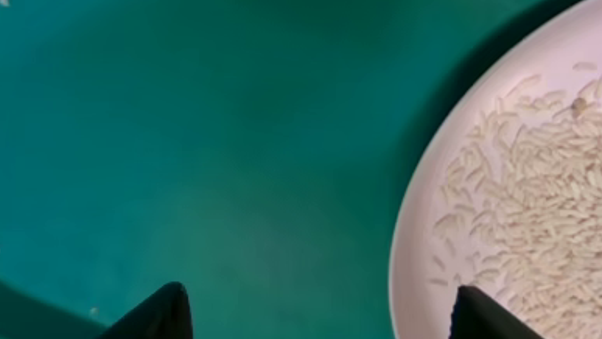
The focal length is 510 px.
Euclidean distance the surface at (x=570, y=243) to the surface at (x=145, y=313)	13.3cm.
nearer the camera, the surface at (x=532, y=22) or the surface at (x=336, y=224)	The surface at (x=532, y=22).
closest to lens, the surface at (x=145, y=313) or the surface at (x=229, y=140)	The surface at (x=145, y=313).
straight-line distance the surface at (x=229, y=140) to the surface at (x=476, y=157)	8.0cm.
